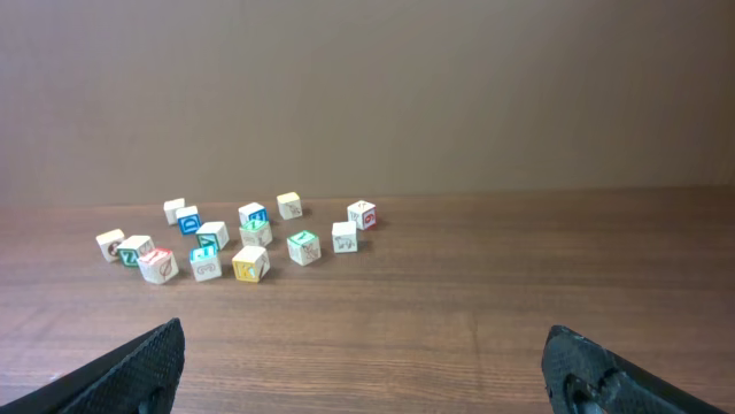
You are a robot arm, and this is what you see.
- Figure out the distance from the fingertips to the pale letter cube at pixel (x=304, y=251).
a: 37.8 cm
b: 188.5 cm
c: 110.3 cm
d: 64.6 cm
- a: 37.8 cm
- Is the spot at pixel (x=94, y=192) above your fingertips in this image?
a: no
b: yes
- b: yes
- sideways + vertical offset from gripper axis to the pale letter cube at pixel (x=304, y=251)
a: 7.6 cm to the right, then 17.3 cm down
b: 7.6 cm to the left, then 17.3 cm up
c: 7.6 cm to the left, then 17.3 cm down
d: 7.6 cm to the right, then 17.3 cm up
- c: 7.6 cm to the left, then 17.3 cm down
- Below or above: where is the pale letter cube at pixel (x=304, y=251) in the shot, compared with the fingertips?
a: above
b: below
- a: above
